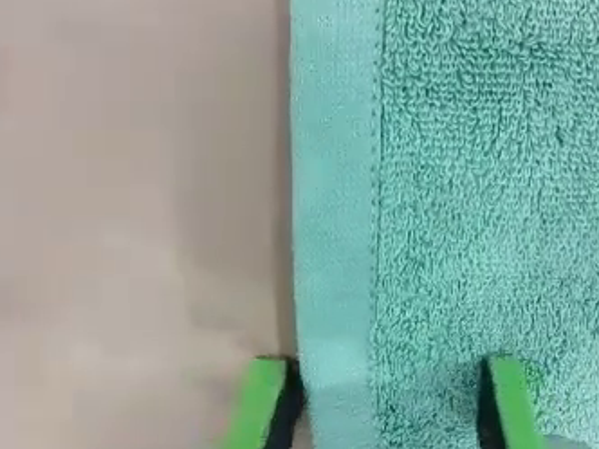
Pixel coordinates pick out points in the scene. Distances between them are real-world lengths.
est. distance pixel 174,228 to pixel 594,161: 3.5 inches
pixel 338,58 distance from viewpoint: 4.8 inches
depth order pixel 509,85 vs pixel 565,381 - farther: Pixel 565,381
